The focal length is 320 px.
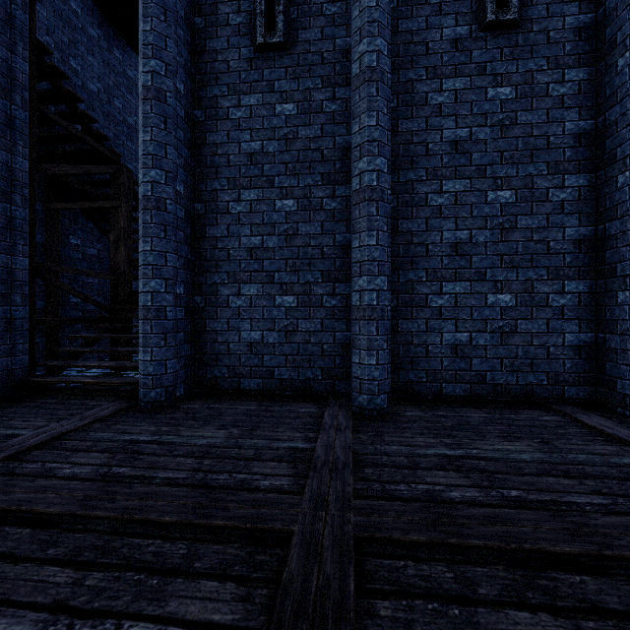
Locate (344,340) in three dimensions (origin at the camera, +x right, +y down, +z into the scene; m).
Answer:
(0.45, 0.38, 4.83)

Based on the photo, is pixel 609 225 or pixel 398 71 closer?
pixel 609 225

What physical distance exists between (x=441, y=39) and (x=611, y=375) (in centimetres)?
532

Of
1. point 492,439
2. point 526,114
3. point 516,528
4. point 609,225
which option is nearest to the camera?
point 516,528

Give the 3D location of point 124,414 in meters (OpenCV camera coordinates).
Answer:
(-2.40, 1.26, 3.96)

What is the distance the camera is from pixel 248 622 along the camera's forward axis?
1.29m

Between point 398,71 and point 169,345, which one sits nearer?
point 169,345

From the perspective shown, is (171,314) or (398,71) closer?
(171,314)

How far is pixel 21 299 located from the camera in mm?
4785

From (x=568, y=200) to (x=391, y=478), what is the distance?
4650mm

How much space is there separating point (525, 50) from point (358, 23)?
8.22ft

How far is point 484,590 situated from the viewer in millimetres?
1439

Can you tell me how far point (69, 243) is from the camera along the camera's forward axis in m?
7.91

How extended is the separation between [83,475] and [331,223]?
4125 millimetres

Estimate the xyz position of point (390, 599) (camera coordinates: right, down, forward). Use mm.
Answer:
(332, 1257, 1390)

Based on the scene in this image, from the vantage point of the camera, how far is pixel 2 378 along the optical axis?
4559 millimetres

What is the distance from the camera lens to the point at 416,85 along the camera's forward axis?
15.4 ft

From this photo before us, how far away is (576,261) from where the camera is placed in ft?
14.6

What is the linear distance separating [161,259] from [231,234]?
3.79ft

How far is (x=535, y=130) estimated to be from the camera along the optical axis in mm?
4520

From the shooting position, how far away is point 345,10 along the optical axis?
15.8ft

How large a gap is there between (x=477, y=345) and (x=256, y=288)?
11.3 feet

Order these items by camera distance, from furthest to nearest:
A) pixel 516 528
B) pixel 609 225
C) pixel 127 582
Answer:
pixel 609 225
pixel 516 528
pixel 127 582
